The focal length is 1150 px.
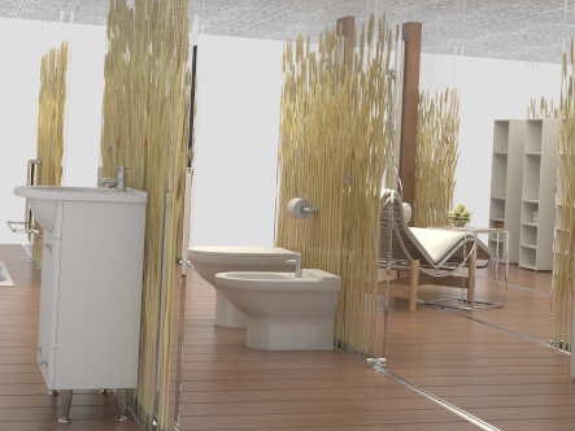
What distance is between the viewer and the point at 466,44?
17.1 metres

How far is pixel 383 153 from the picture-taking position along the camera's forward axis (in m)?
5.53

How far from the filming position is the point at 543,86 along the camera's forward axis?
11589mm

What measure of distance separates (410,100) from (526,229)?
1723 mm

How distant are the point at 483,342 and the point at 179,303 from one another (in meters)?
2.97

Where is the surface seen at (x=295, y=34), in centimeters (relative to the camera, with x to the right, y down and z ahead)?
(5, -109, 691)

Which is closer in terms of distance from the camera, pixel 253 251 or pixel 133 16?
pixel 133 16

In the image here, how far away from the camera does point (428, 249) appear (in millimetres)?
8115

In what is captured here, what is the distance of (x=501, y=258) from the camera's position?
11841 millimetres

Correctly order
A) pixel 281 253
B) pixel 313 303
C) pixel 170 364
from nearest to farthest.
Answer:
pixel 170 364 < pixel 313 303 < pixel 281 253

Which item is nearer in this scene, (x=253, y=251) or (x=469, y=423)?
(x=469, y=423)

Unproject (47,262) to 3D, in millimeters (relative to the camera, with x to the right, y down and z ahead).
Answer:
(-905, 176, 4440)

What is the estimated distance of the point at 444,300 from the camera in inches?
322

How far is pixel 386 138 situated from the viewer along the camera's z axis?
551 cm

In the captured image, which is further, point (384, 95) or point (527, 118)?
point (527, 118)

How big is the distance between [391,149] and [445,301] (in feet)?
9.75

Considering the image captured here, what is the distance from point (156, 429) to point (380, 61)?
2.31 metres

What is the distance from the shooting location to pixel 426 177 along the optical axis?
11.3 m

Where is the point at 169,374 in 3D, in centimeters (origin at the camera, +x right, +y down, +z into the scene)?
(-40, 54, 398)

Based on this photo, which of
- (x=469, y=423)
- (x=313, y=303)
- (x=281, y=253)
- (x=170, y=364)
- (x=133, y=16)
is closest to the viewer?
(x=170, y=364)

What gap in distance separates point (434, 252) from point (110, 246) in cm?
421

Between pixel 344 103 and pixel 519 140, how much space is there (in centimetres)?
595

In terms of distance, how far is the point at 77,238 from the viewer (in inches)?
164
